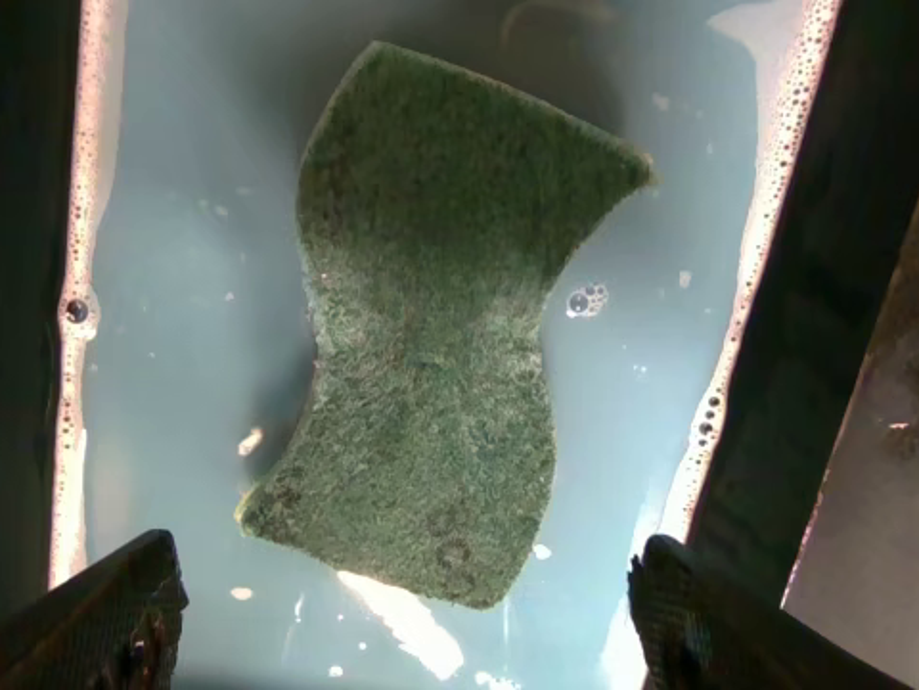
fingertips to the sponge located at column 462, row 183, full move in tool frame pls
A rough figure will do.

I'd say 1 centimeter right, 5 centimeters up and 6 centimeters forward.

